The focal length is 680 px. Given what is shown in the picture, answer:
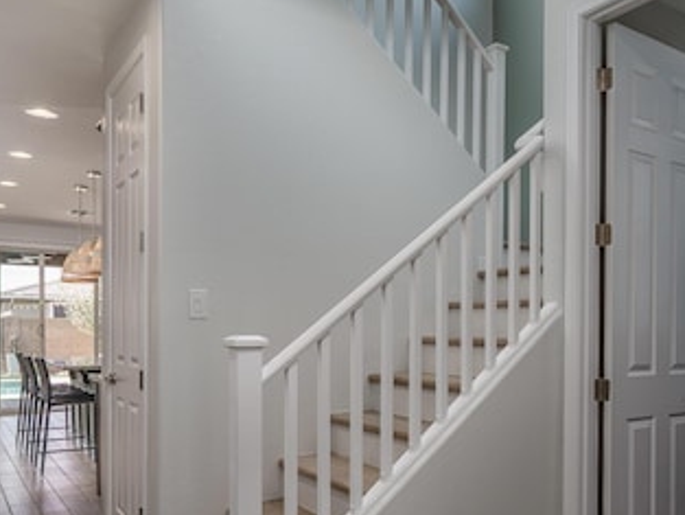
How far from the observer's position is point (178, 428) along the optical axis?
2.92m

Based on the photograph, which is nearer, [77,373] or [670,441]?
[670,441]

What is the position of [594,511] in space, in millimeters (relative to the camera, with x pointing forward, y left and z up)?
(2494, -986, -994)

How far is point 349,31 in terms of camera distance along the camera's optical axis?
3.54 m

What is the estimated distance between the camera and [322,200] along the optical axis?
11.1 ft

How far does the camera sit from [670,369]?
273 centimetres

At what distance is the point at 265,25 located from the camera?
10.9 ft

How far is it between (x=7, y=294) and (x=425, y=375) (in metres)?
8.36

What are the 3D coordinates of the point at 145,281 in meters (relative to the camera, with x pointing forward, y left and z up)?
(3.15, 0.86, -0.12)

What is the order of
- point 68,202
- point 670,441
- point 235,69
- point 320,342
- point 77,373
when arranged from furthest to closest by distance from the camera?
point 68,202, point 77,373, point 235,69, point 670,441, point 320,342

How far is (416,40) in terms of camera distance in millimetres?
4148

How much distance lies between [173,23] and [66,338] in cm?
797

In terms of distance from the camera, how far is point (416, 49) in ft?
13.7

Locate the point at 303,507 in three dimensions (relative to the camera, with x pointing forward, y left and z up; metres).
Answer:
(2.78, 0.16, -1.04)

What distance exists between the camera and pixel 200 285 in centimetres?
303

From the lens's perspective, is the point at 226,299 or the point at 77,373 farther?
the point at 77,373

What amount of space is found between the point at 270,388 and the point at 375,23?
2.07 metres

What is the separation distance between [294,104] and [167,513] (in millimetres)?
1921

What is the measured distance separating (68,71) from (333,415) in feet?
8.88

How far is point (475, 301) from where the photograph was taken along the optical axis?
341cm

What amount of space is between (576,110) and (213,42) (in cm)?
158

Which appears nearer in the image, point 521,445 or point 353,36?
point 521,445

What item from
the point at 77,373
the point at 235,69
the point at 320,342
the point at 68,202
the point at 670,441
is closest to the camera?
the point at 320,342
